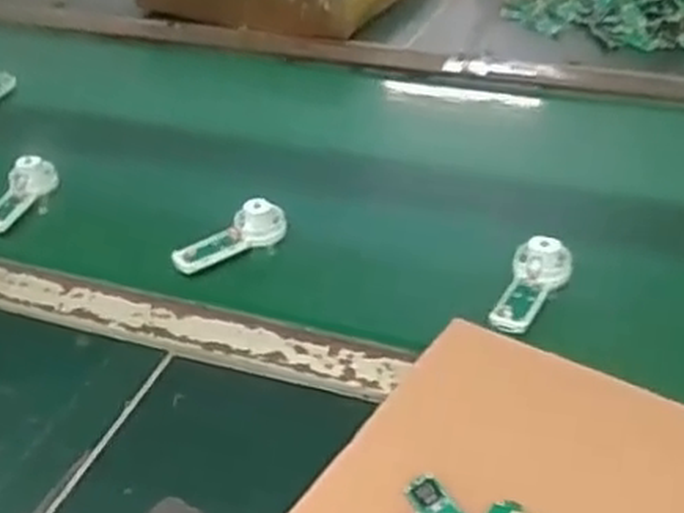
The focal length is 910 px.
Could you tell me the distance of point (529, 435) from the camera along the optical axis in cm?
53.2

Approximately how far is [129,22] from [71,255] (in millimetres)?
375

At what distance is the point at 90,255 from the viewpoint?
80.5 cm

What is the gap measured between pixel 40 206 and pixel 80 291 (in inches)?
5.90

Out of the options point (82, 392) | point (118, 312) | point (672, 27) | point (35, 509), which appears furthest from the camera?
point (672, 27)

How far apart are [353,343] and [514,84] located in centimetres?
41.1

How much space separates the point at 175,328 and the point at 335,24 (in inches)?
18.39

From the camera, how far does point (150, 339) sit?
0.63 m

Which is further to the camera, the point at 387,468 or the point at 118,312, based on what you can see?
the point at 118,312

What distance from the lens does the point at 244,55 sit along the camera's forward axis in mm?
1016

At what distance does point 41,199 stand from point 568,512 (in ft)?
1.71

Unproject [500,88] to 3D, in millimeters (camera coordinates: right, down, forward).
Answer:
(158, -166, 923)

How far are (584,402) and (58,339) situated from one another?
35.7 centimetres

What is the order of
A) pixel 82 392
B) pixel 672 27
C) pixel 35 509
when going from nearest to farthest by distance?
pixel 35 509, pixel 82 392, pixel 672 27

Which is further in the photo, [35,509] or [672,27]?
[672,27]

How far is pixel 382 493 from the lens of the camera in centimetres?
50.9

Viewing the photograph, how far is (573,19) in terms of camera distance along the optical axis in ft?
3.31

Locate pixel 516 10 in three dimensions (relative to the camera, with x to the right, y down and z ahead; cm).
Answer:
(19.5, -27.3, 104.2)

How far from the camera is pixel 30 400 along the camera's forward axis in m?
0.59

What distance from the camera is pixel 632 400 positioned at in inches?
20.97

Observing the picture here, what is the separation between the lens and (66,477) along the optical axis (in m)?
0.54

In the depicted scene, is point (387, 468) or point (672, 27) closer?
point (387, 468)

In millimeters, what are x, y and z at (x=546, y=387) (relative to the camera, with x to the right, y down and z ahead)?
(125, 81, 553)
